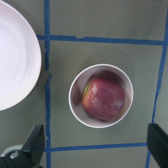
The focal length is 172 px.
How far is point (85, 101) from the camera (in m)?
0.301
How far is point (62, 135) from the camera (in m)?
0.377
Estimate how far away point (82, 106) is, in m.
0.335
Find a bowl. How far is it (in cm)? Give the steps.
Pixel: (72, 106)
Opposite edges: (68, 96), (133, 96)
Size in pixels = 133 - 68 = 65 px
True size: about 12.0 cm
Depth = focal length * true size / size in pixels = 172 * 12.0 / 65 = 31.8 cm
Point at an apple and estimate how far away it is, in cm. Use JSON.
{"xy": [103, 98], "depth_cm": 29.3}
